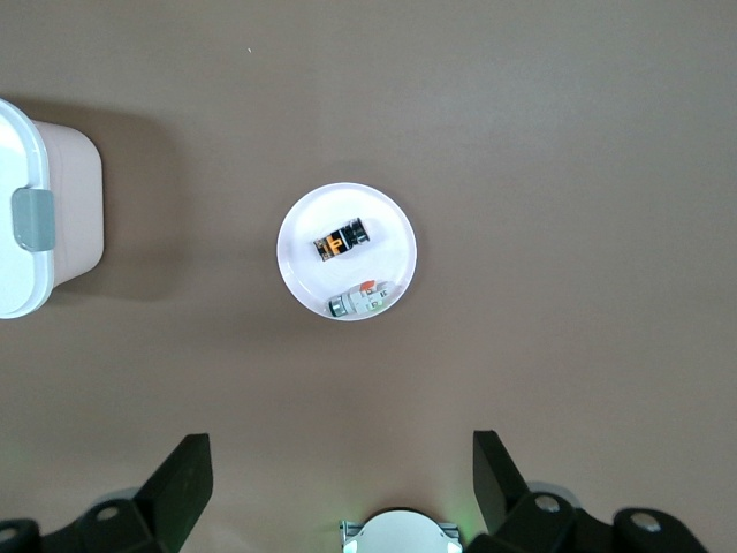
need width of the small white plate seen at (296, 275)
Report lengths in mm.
approx. 185 mm
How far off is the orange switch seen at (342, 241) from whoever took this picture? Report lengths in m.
approx. 0.560 m
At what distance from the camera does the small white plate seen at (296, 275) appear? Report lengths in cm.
approx. 60.3 cm
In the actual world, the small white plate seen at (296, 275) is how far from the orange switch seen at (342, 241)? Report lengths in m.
approx. 0.089 m
